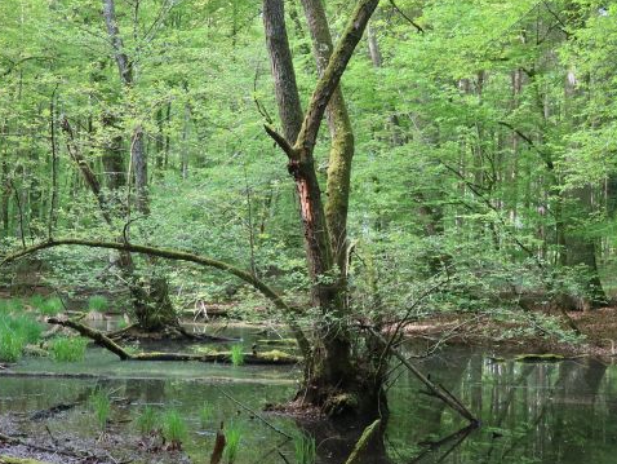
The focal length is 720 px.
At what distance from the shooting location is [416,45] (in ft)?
53.3

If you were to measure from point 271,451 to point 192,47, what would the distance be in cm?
1219

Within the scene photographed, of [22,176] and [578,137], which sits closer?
[578,137]

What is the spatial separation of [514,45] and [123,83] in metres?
9.79

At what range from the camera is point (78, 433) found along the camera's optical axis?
8.05 m

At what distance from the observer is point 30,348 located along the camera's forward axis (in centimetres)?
1214

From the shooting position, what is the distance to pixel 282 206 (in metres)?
14.8

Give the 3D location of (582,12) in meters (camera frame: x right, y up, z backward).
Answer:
(6.48, 5.20, -16.90)

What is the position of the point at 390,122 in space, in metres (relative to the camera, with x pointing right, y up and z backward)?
(2.16, 2.92, -18.97)

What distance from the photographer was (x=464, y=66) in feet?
53.5

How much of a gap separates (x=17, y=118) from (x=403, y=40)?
1004cm

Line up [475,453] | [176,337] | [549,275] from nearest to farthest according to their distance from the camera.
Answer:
[475,453] < [549,275] < [176,337]

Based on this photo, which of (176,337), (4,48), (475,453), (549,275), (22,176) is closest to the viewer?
(475,453)

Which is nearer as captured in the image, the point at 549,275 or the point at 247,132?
the point at 549,275

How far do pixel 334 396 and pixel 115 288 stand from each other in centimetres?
499

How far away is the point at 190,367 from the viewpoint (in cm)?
1202

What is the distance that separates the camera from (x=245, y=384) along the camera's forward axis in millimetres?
10951

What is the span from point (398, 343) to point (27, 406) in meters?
4.84

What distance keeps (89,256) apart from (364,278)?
454 cm

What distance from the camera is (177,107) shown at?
1987cm

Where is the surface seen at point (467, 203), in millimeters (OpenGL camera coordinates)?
(3626, 658, -16389)

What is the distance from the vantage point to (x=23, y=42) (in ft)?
62.5

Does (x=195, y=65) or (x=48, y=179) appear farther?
(x=48, y=179)
